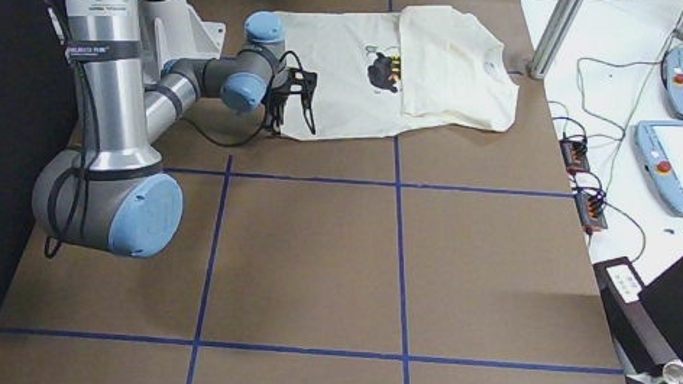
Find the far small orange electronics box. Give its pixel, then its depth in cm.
(573, 151), 138.2 cm
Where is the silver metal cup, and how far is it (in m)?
(676, 373), 1.070 m
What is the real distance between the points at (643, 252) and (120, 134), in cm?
118.9
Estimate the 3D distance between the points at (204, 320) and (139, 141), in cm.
47.3
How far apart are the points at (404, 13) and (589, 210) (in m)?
0.740
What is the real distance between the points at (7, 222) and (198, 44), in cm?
65.7
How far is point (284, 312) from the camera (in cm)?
105.7
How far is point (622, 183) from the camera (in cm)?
136.8
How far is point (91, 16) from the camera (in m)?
0.634
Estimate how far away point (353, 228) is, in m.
1.168
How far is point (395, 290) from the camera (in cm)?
108.5
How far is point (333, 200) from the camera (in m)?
1.214
